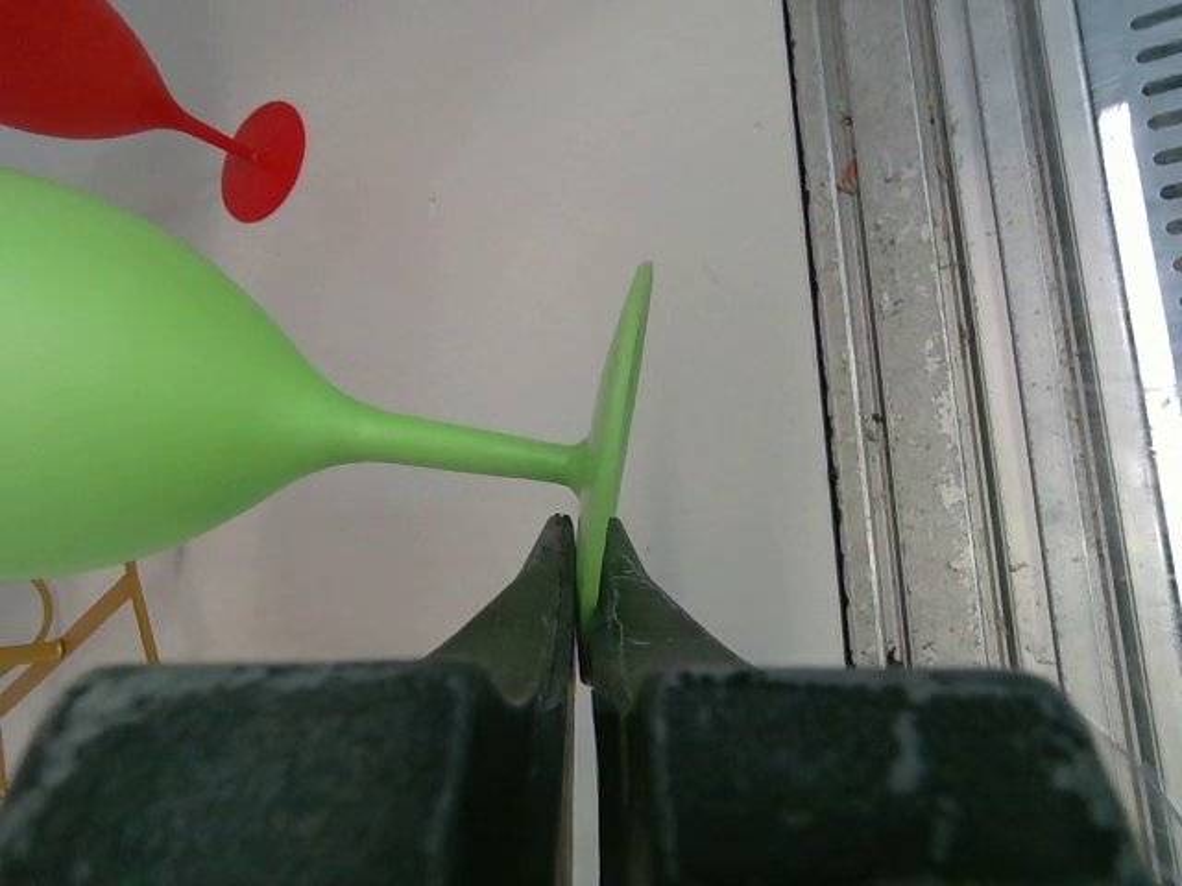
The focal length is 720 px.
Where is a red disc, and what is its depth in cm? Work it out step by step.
Location: (255, 185)
Edges: (243, 220), (285, 103)
Apparent span = √((285 - 243)² + (220 - 103)²) = 124 px
True span ≈ 7.3 cm
Depth = focal length · true span / apparent span = 720 · 7.3 / 124 = 42.4 cm
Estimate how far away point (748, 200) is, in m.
0.28
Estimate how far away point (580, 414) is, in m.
0.30
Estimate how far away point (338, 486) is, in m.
0.36
